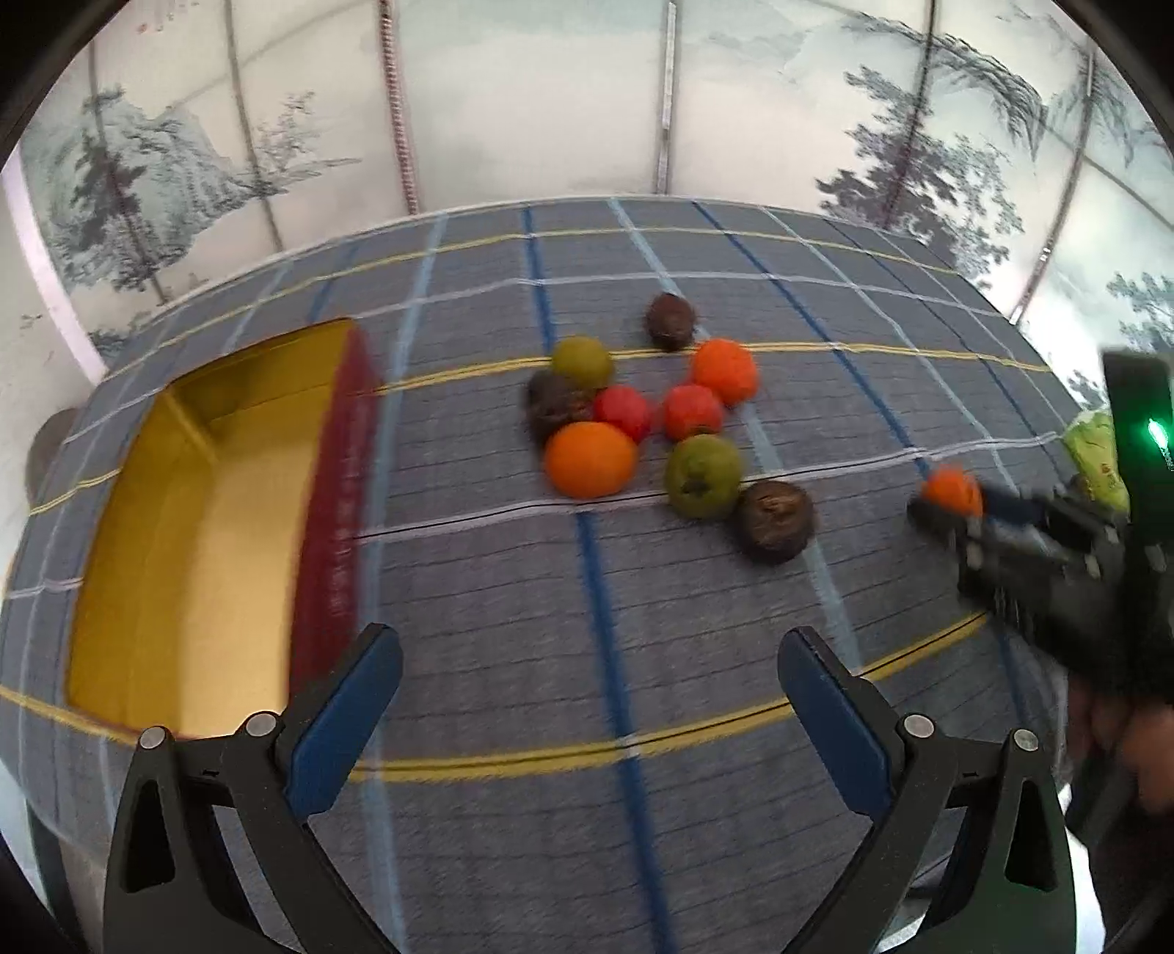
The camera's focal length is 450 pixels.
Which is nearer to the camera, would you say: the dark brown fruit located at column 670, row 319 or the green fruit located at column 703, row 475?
the green fruit
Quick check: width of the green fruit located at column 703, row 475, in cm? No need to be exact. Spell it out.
three centimetres
